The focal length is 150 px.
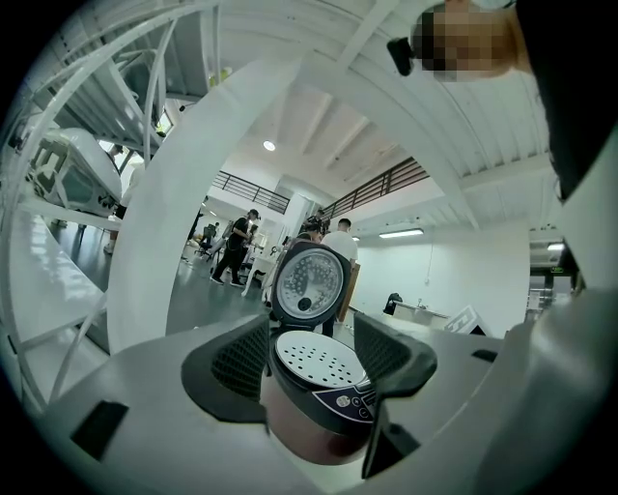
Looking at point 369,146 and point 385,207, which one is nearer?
point 385,207

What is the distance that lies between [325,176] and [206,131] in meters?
7.345

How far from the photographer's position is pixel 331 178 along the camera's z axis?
23.311 ft

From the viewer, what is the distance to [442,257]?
240.0 cm

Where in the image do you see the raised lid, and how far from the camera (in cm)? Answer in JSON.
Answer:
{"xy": [309, 281], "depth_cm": 45.3}

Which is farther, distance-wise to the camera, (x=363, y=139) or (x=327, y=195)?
(x=327, y=195)

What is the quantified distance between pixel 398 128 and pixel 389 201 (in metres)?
1.769

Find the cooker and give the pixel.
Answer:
[319,388]

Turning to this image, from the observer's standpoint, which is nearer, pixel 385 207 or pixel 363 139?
pixel 385 207

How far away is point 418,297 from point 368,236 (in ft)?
8.794

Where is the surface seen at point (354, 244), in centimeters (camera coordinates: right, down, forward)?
(53.1, -1.8, 180.2)

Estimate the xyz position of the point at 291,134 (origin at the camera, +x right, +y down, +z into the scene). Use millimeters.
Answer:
(-980, -4969, 5567)

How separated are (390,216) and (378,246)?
1627 mm

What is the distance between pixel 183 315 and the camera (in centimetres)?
114.2

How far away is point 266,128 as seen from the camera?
532.6 centimetres

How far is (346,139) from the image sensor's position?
5.049 meters

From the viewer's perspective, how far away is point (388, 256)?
3.759 meters

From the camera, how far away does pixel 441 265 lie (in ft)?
7.775

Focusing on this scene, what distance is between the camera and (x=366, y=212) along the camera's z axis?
3330 mm
